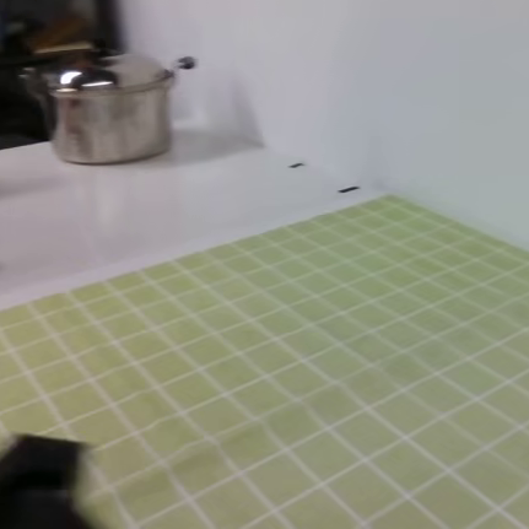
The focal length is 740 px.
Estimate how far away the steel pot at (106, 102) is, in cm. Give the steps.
Physical size ≈ 18.1 cm
Opposite edges: (109, 57), (113, 163)
Size in pixels = √((113 − 109)² + (163 − 57)²) = 106 px
Distance = focal length × physical size / size in pixels = 740 × 18.1 / 106 = 126.4 cm
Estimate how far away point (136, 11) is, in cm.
163.2
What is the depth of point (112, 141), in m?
1.23
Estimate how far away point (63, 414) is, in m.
0.60
